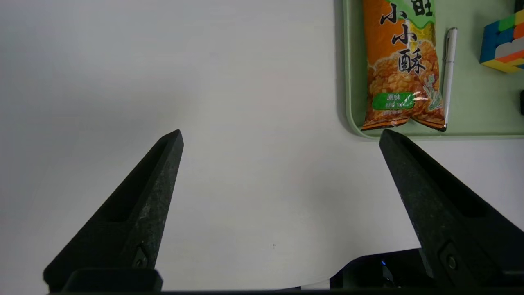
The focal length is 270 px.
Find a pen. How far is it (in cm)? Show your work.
Pixel: (453, 31)
Endpoints: (444, 105), (452, 28)
Span in pixels = √((452 − 444)² + (105 − 28)²) = 77 px
Real span ≈ 10.4 cm
Distance from the camera = focal length × real span / span in pixels = 270 × 10.4 / 77 = 36.5 cm
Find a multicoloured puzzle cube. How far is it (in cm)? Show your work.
Pixel: (502, 42)
Endpoints: (501, 19), (501, 71)
Span in pixels = 71 − 19 = 52 px
Real span ≈ 6.7 cm
Distance from the camera = focal length × real span / span in pixels = 270 × 6.7 / 52 = 34.8 cm
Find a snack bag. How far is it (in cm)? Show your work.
Pixel: (404, 97)
Endpoints: (368, 65), (438, 65)
Span in pixels = 438 − 368 = 70 px
Real span ≈ 7.7 cm
Distance from the camera = focal length × real span / span in pixels = 270 × 7.7 / 70 = 29.7 cm
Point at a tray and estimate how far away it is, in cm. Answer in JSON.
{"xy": [484, 111], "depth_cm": 36.4}
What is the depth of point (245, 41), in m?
0.291
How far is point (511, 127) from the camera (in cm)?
37.5
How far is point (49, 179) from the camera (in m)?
0.248
